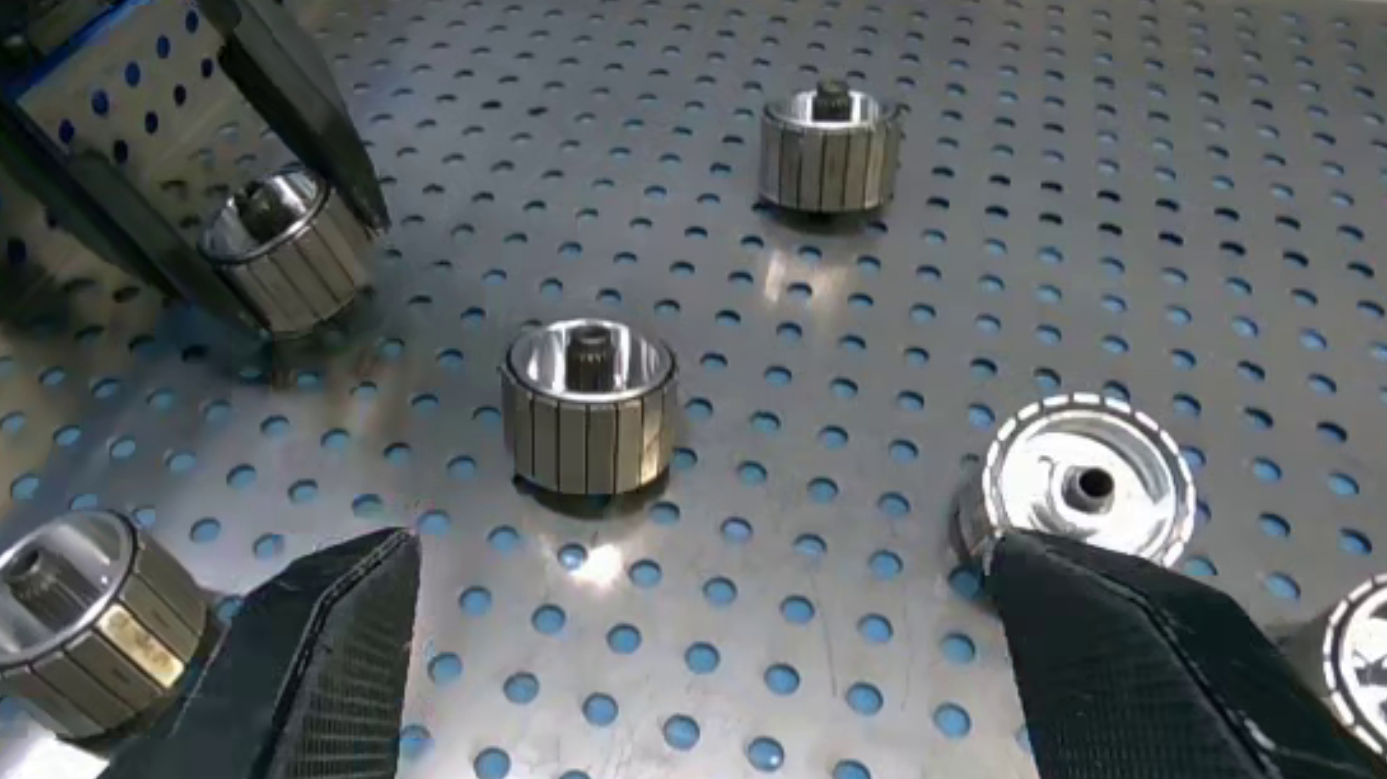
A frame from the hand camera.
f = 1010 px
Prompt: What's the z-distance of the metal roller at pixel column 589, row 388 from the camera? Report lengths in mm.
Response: 208

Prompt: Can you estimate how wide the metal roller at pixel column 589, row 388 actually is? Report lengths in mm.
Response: 35

